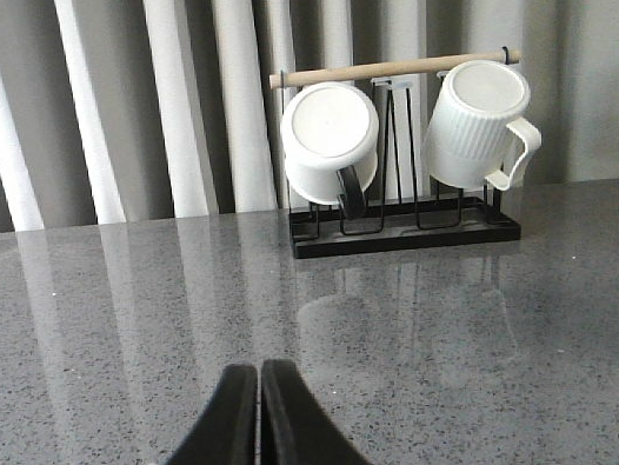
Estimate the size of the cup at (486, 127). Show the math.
Real size ≈ 11.8 cm
Endpoints: (466, 188), (507, 66)
Size in pixels = √((507 − 466)² + (188 − 66)²) = 129 px
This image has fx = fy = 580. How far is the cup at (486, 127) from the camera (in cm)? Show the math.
Depth = focal length × real size ÷ size in pixels = 580 × 11.8 ÷ 129 = 53.1 cm
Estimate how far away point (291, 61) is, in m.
0.716
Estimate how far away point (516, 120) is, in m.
0.514
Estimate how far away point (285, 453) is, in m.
0.081
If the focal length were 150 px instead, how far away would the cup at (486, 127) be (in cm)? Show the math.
Depth = focal length × real size ÷ size in pixels = 150 × 11.8 ÷ 129 = 13.7 cm
